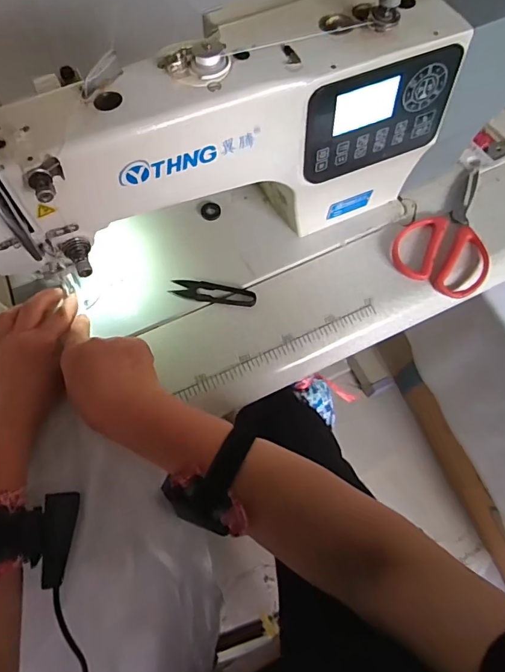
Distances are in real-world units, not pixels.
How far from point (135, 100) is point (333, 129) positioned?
173mm

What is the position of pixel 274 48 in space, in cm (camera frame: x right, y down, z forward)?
(1.8, -23.6, 34.3)

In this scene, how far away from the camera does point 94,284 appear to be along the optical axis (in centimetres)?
51.8

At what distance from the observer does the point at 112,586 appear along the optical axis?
1.466ft

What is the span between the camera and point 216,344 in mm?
489

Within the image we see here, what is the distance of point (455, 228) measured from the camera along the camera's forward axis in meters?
0.550

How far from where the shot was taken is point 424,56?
14.31 inches

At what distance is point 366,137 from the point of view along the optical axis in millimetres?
411

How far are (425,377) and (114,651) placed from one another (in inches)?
32.11

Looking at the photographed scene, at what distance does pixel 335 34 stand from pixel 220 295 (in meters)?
0.279

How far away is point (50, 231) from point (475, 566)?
45.99 inches

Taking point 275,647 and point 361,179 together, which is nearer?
point 361,179

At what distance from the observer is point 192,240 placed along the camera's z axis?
1.760 feet

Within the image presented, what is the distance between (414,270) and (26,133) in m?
0.419

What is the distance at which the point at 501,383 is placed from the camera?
2.728 ft

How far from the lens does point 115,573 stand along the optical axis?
445mm

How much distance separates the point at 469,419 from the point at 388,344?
0.300 meters

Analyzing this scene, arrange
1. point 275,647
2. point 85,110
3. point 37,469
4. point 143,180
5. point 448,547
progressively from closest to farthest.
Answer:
point 85,110 < point 143,180 < point 37,469 < point 275,647 < point 448,547

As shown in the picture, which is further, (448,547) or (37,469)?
(448,547)

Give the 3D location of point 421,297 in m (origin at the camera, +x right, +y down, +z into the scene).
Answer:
(0.191, -0.048, 0.528)

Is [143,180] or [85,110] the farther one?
[143,180]

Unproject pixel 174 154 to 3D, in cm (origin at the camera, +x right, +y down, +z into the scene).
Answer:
(-6.3, -14.7, 34.2)

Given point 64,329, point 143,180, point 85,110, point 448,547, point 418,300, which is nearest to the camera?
point 85,110
